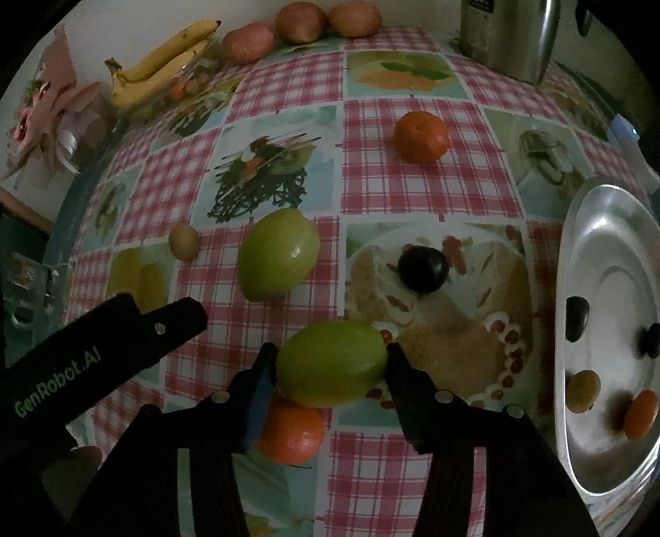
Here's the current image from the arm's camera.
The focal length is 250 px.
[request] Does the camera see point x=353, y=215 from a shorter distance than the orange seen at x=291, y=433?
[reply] no
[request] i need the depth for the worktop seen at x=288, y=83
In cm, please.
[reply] Its depth is about 20.4 centimeters.
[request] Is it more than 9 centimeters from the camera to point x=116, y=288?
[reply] yes
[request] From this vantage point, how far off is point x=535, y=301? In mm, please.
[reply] The camera is 113 millimeters from point x=535, y=301.
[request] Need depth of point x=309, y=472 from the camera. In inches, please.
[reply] It's 4.5 inches away.
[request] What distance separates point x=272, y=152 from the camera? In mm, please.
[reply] Maybe 179 millimeters.
